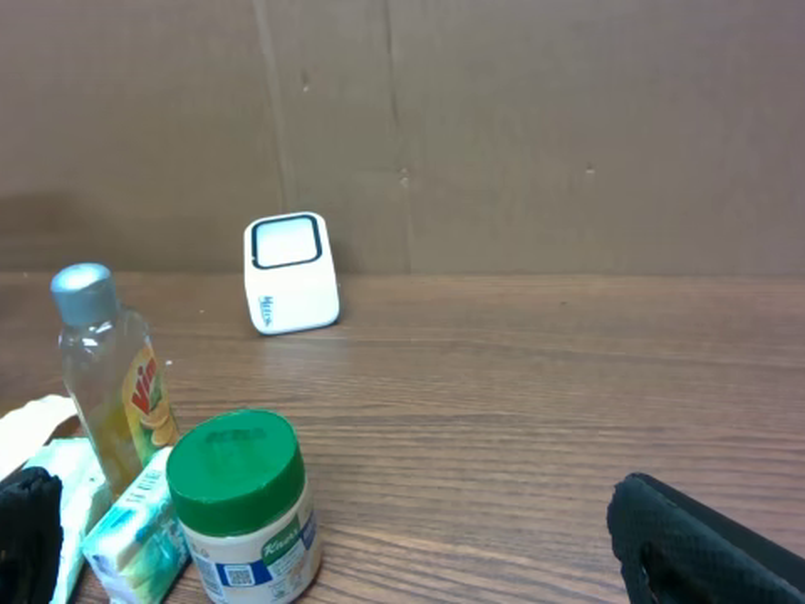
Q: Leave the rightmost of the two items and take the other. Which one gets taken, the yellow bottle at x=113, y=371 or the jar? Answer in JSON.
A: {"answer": "the yellow bottle"}
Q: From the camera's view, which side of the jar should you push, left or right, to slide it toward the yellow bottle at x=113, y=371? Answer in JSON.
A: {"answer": "right"}
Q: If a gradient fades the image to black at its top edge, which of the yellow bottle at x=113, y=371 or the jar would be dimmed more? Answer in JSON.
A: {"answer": "the yellow bottle"}
